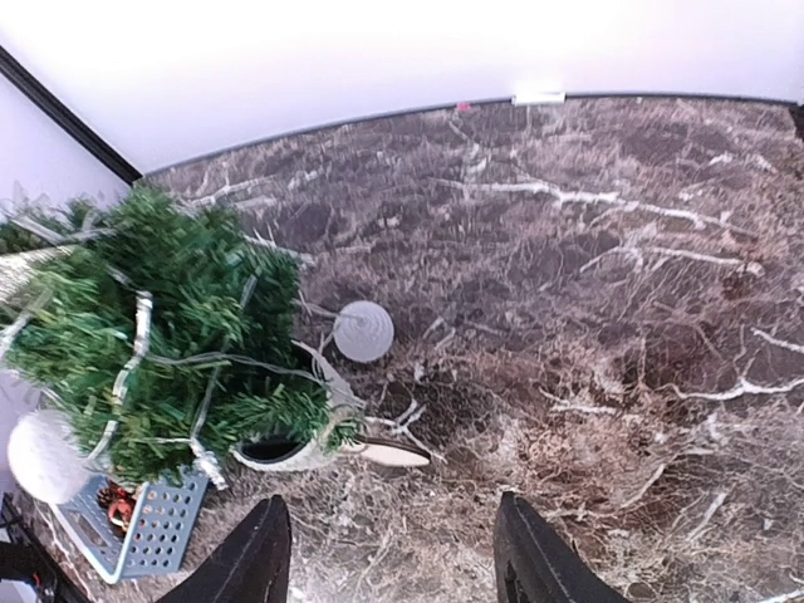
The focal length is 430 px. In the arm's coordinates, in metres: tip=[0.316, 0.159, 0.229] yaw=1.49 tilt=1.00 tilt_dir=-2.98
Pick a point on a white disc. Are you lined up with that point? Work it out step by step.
White disc: at (364, 325)
Where the gripper would land if lowered vertically: (505, 517)
Offset right in the image: about -0.090 m
Offset up in the image: about 0.149 m
Image right, in the arm's axes = (cos(yaw), sin(yaw)) = (cos(1.49), sin(1.49)) = (0.081, 0.997)
Image up, in the arm's axes = (-sin(yaw), cos(yaw)) = (-0.997, 0.081)
Move = offset right * image right + offset up * image up = -0.090 * (0.081, 0.997) + 0.149 * (-0.997, 0.081) = (-0.156, -0.078) m
Target = tip + move = (0.316, 0.159) + (-0.156, -0.078) = (0.160, 0.081) m
Distance to move = sqrt((-0.156)^2 + (-0.078)^2) = 0.174 m
Lined up (within 0.02 m)? 0.174 >= 0.02, so no
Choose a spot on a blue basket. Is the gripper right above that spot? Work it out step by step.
Blue basket: at (152, 549)
Where the gripper would land if lowered vertically: (505, 517)
Offset right in the image: about -0.307 m
Offset up in the image: about -0.046 m
Image right, in the arm's axes = (cos(yaw), sin(yaw)) = (cos(1.49), sin(1.49)) = (0.081, 0.997)
Image up, in the arm's axes = (-sin(yaw), cos(yaw)) = (-0.997, 0.081)
Move = offset right * image right + offset up * image up = -0.307 * (0.081, 0.997) + (-0.046) * (-0.997, 0.081) = (0.021, -0.310) m
Target = tip + move = (0.316, 0.159) + (0.021, -0.310) = (0.337, -0.151) m
Distance to move = sqrt(0.021^2 + (-0.310)^2) = 0.311 m
Lined up (within 0.02 m)? 0.311 >= 0.02, so no
